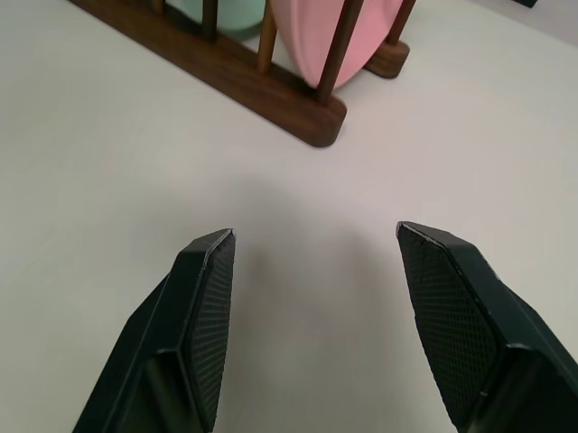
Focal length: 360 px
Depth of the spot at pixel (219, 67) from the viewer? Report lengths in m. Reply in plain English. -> The picture puts the spot at pixel (219, 67) at a depth of 0.196 m.
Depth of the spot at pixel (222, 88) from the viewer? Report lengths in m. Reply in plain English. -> The picture puts the spot at pixel (222, 88) at a depth of 0.203 m.
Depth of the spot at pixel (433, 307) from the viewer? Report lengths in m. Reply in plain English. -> The picture puts the spot at pixel (433, 307) at a depth of 0.077 m.
